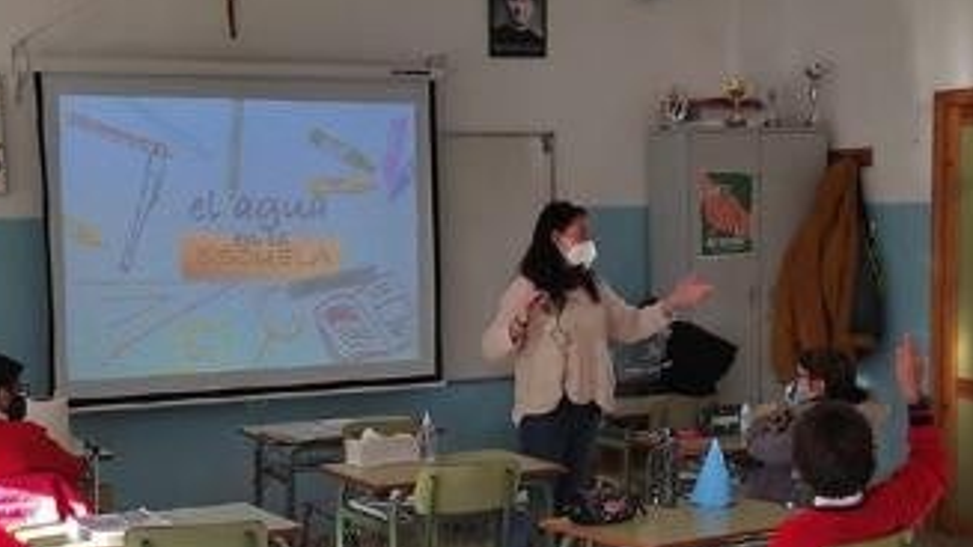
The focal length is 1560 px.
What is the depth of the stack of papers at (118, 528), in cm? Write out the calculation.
Edges: (70, 531), (170, 520)
Actual span ≈ 28.2 cm
Span in pixels = √((170 - 70)² + (531 - 520)²) = 101 px
Depth = focal length × actual span / span in pixels = 1560 × 28.2 / 101 = 435.6 cm
